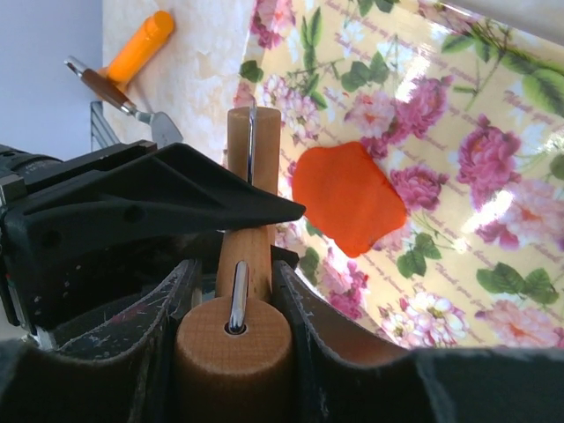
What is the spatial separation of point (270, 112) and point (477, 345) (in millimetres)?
184

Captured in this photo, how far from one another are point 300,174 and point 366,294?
0.108 m

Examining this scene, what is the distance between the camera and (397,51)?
23.3cm

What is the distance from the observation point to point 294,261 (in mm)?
210

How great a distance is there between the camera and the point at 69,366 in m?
0.031

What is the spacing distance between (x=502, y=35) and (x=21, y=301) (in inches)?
9.52

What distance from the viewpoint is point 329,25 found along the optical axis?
265 millimetres

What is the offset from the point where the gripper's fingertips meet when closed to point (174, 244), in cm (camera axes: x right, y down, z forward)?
(-4.1, -0.3, 5.6)

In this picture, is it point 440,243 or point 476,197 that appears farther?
point 440,243

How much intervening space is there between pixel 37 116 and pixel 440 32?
0.734m

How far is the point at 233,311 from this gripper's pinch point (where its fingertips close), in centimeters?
5.7

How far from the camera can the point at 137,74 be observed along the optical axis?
0.540 meters

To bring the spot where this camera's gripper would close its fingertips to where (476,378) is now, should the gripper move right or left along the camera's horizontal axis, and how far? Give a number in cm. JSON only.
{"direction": "right", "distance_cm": 3.4}

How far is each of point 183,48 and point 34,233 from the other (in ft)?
1.173

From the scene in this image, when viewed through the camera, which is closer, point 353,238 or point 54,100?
point 353,238

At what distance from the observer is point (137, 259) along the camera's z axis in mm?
192

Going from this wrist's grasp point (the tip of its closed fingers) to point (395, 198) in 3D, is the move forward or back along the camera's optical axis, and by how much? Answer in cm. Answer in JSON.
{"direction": "forward", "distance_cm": 10.9}

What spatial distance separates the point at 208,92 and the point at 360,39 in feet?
0.669

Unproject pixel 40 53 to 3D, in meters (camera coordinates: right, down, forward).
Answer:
(-0.419, -0.275, 0.621)

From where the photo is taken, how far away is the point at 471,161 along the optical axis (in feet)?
0.709

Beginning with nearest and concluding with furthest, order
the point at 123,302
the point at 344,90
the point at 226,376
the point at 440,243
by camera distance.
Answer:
1. the point at 226,376
2. the point at 123,302
3. the point at 440,243
4. the point at 344,90

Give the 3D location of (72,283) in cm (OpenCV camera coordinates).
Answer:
(-9.5, 3.3, 16.4)

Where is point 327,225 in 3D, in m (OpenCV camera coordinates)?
(0.035, 0.011, 0.306)

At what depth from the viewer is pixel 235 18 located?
0.344 meters

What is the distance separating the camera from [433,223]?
0.790 ft

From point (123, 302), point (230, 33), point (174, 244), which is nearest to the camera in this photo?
point (123, 302)

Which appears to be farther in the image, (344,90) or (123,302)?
(344,90)
